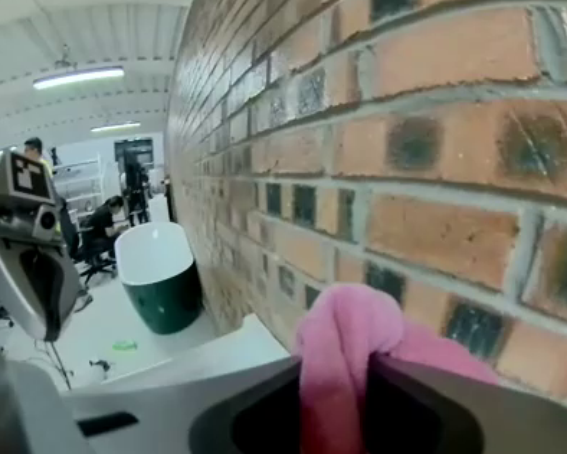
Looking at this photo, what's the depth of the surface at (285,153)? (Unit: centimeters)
I'd estimate 26.9 cm.

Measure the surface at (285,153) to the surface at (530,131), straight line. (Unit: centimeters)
Just about 24.3 cm.

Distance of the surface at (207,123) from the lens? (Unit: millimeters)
Depth: 652 mm.

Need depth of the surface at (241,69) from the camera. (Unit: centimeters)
That's 37.5 cm.

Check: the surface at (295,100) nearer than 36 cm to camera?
Yes.

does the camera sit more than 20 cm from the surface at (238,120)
Yes.

